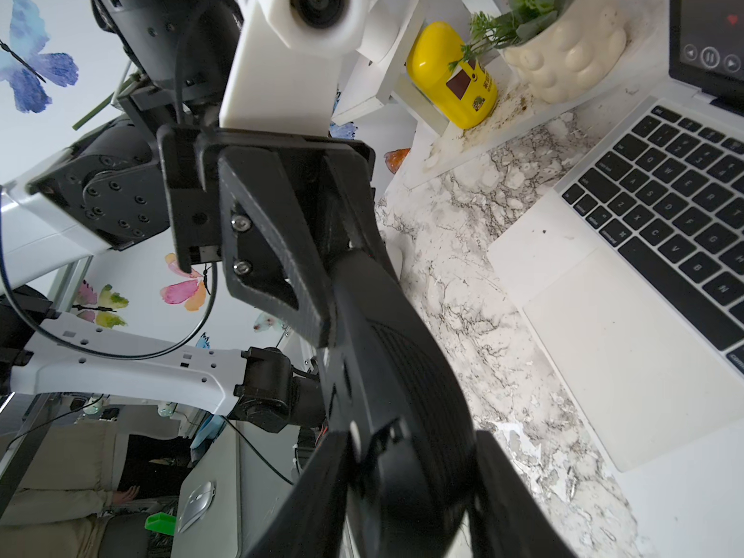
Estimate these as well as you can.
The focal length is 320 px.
Is the black oval mouse within a radius of 0.081 meters around the gripper fingertips? Answer yes or no. Yes
Is the cream plant pot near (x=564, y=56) within a radius of 0.2 meters around the gripper fingertips? Answer yes or no. No
